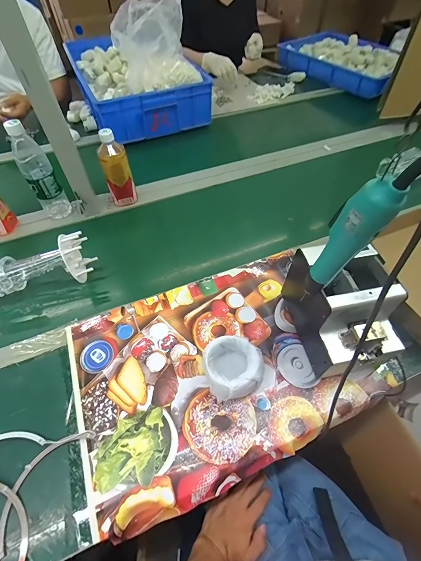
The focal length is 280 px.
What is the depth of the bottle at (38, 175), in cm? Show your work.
Edges: (8, 120), (64, 217)
True size ≈ 26.3 cm
Size in pixels = √((64 - 8)² + (217 - 120)²) = 112 px
Distance from the camera = focal length · true size / size in pixels = 280 · 26.3 / 112 = 65.8 cm
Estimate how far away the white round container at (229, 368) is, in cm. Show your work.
Edges: (233, 335), (233, 399)
True size ≈ 10.5 cm
Size in pixels = 399 - 335 = 64 px
Distance from the camera = focal length · true size / size in pixels = 280 · 10.5 / 64 = 45.9 cm
